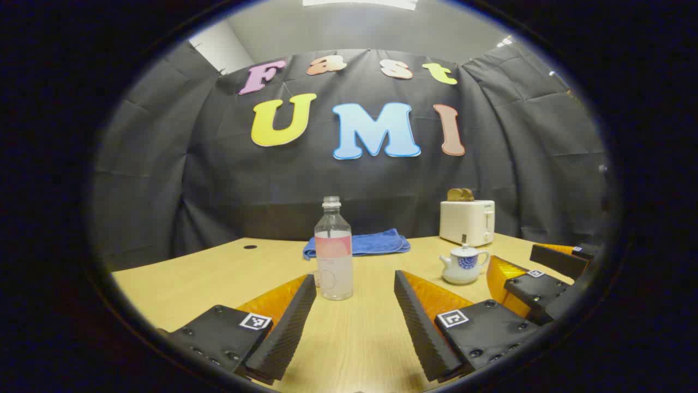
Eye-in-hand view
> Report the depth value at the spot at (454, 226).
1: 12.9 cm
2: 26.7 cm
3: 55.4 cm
3
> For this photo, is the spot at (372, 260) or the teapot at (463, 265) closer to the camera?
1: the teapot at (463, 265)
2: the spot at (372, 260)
1
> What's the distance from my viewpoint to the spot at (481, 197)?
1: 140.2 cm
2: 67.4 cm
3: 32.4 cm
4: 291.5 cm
2
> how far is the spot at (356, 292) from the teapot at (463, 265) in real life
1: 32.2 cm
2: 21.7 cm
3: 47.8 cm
2
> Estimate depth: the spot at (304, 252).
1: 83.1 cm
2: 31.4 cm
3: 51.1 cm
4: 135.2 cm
3
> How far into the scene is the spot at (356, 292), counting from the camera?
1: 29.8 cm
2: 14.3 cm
1
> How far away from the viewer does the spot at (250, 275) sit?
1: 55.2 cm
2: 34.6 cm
2
